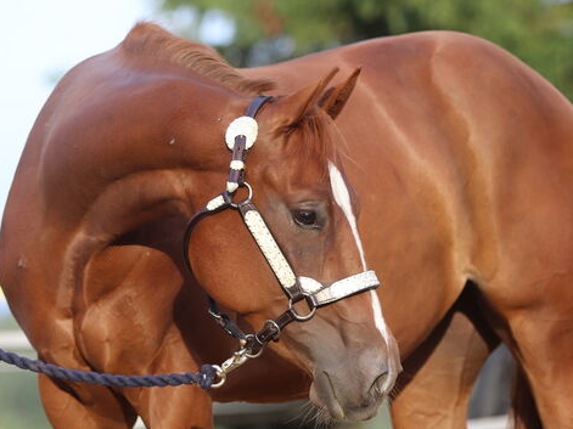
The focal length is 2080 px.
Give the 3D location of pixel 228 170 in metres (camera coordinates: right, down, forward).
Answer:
(-0.15, -0.11, 5.19)

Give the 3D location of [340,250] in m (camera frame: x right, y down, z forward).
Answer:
(0.13, 0.09, 5.01)

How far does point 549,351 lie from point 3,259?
6.49ft

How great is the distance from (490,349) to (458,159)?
0.97 m

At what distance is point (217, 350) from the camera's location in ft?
20.4

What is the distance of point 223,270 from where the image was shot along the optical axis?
5.18 meters

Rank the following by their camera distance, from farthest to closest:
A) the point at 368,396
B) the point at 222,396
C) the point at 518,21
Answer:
the point at 518,21 → the point at 222,396 → the point at 368,396

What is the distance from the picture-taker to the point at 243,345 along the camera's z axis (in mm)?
5315

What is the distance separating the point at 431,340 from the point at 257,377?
1398mm

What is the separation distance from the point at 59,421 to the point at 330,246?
5.71ft

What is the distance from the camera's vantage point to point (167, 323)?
6.13 meters

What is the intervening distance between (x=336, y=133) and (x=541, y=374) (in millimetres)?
2044

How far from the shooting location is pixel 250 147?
509 centimetres

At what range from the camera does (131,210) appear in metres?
5.68

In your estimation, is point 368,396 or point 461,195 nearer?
point 368,396

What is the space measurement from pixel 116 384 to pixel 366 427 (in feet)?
50.9

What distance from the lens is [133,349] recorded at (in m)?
6.02

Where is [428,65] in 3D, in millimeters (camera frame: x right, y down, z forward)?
(507, -533, 7403)

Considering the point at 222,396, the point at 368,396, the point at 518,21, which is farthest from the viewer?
the point at 518,21

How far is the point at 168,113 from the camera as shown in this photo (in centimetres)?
544

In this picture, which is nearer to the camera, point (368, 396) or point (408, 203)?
point (368, 396)

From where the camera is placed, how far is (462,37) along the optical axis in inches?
302
